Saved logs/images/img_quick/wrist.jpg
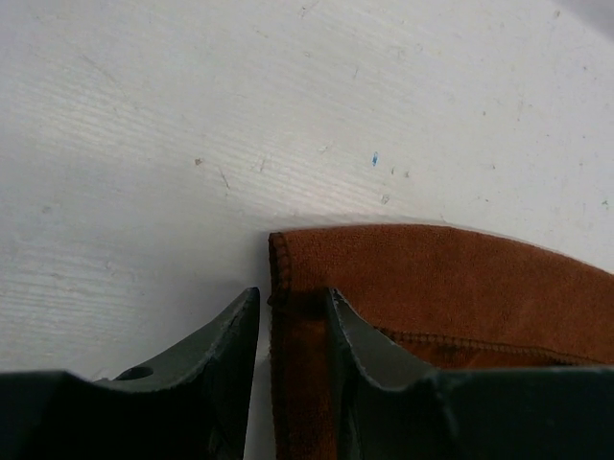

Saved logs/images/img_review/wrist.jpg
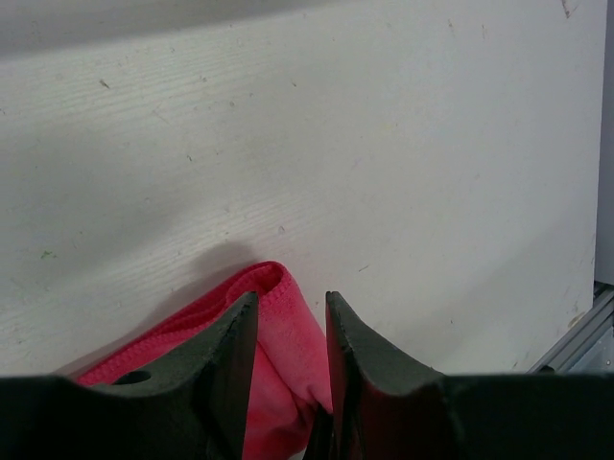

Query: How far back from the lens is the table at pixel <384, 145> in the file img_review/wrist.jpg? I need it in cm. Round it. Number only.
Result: 29
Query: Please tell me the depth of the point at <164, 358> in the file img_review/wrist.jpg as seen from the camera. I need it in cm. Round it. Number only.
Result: 8
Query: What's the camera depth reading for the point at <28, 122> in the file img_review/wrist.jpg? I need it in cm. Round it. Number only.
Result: 17
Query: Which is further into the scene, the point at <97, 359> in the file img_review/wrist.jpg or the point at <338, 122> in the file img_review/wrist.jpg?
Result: point at <338, 122> in the file img_review/wrist.jpg
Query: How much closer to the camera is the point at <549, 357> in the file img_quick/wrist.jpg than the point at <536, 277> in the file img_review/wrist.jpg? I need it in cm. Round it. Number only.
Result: 25
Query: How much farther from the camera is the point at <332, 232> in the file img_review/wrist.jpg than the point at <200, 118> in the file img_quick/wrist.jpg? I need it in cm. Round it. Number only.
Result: 13
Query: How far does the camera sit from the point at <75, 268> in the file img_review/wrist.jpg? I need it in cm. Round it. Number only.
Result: 19
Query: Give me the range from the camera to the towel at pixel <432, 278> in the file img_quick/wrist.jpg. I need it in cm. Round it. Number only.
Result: 18
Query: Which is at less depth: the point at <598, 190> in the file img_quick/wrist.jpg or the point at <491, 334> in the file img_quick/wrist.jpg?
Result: point at <491, 334> in the file img_quick/wrist.jpg
